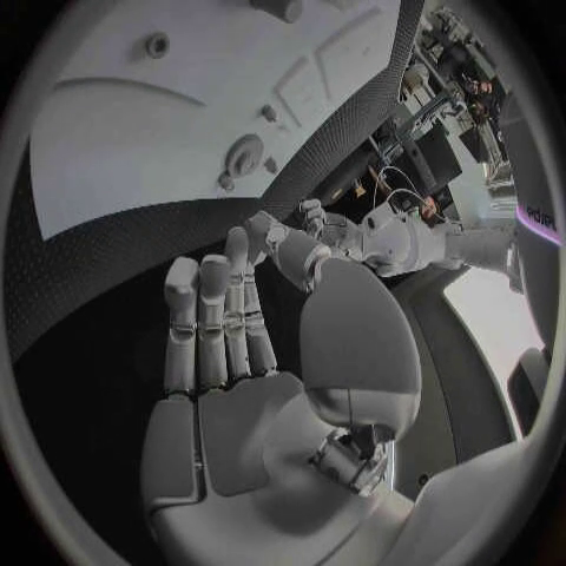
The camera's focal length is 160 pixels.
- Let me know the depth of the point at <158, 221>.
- I'd say 0.178 m.
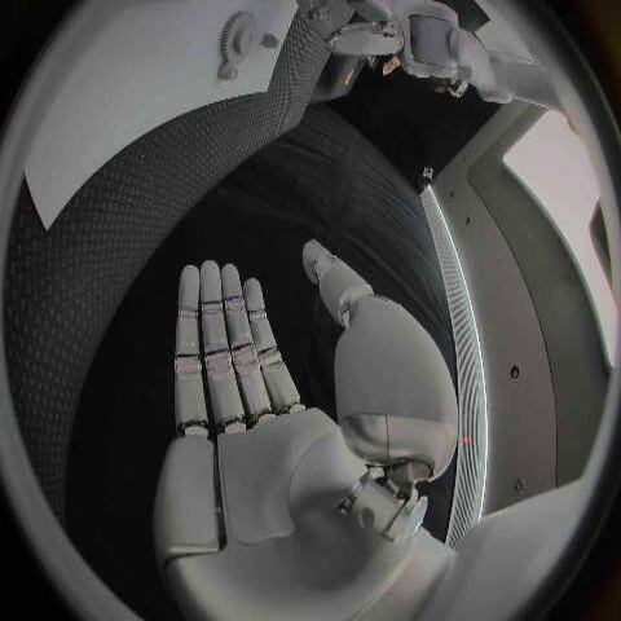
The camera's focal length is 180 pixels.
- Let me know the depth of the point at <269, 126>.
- I'd say 0.361 m.
